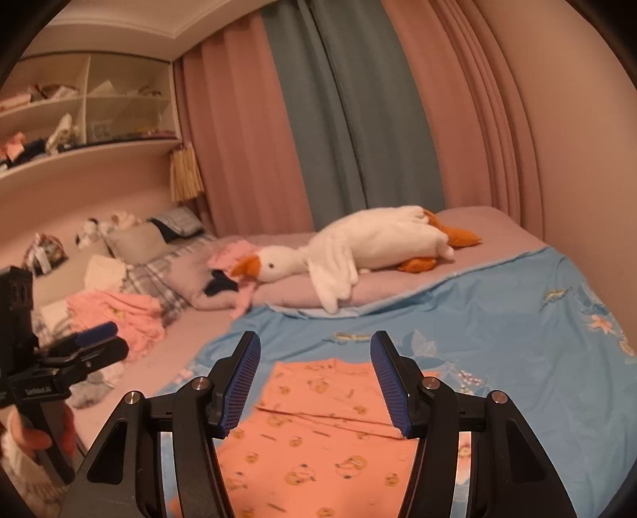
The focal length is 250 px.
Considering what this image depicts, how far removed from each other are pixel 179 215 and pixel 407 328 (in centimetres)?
156.7

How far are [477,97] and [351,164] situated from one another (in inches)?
35.80

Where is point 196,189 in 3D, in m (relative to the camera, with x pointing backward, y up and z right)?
(-1.492, 0.587, -0.848)

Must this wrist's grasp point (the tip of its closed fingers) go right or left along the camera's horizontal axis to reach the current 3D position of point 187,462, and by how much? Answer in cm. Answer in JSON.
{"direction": "left", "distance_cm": 3.5}

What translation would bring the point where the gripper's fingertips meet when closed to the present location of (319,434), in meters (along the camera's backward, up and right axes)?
(-0.238, -0.246, 0.001)

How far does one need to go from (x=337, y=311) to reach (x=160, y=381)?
59.5cm

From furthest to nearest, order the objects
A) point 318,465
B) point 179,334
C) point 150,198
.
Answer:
point 150,198, point 179,334, point 318,465

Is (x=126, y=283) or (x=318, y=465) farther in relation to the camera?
(x=126, y=283)

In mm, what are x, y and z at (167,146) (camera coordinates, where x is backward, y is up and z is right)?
(-1382, 935, -1103)

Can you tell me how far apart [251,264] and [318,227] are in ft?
2.511

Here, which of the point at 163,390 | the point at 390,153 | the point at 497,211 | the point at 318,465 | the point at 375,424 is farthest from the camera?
the point at 390,153

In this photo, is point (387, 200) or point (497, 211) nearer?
point (497, 211)

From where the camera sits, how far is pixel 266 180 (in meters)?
1.507

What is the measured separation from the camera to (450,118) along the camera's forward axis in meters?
1.019

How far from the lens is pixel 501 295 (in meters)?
0.529

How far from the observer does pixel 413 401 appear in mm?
76

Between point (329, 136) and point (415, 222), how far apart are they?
2.938 feet

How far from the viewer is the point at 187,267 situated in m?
1.047

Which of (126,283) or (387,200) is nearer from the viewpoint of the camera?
(126,283)

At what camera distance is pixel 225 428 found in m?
0.061

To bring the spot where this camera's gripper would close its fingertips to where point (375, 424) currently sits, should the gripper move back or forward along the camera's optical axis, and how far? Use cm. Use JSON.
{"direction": "forward", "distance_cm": 23.0}

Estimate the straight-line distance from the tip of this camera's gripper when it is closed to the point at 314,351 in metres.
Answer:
0.498

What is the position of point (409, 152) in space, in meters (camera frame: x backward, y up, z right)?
(-1.179, 0.677, 0.514)

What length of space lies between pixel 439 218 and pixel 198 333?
121.0cm

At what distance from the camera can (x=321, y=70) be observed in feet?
3.553

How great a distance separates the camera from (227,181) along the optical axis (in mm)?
1553

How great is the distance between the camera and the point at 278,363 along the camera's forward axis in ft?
1.902
